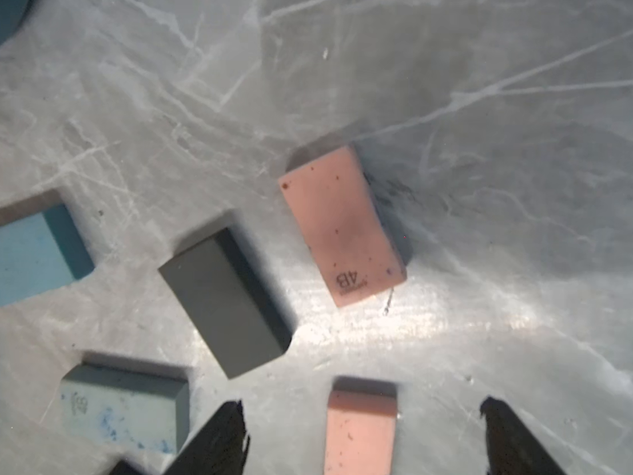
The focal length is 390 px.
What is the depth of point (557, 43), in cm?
11.0
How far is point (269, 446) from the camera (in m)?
0.154
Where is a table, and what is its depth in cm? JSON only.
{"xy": [598, 225], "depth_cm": 12.1}
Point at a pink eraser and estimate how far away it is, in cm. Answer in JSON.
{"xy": [359, 455], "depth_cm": 13.9}
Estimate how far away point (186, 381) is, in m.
0.148
